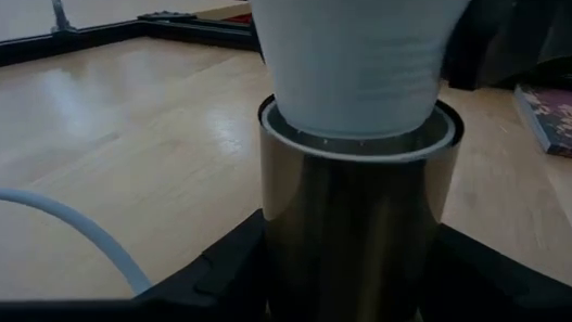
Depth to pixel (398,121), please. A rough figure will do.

Approx. 6 centimetres.

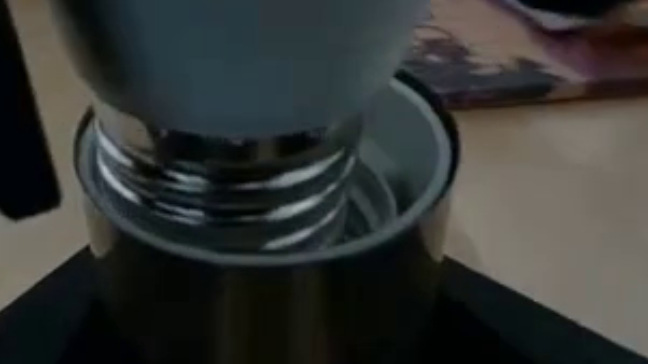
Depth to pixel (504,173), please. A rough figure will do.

Approx. 21 centimetres.

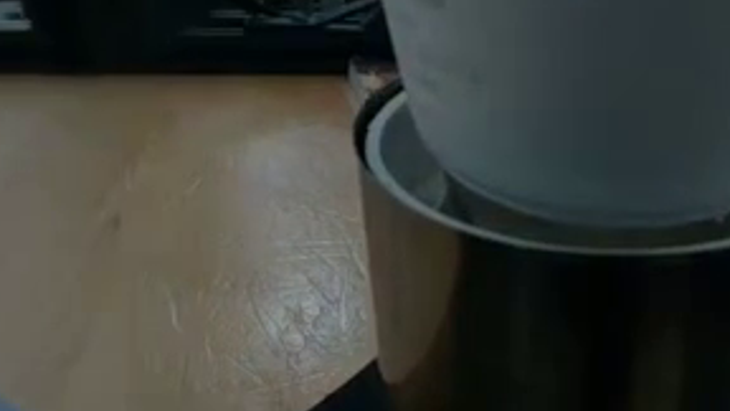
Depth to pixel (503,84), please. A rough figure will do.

Approx. 6 centimetres.

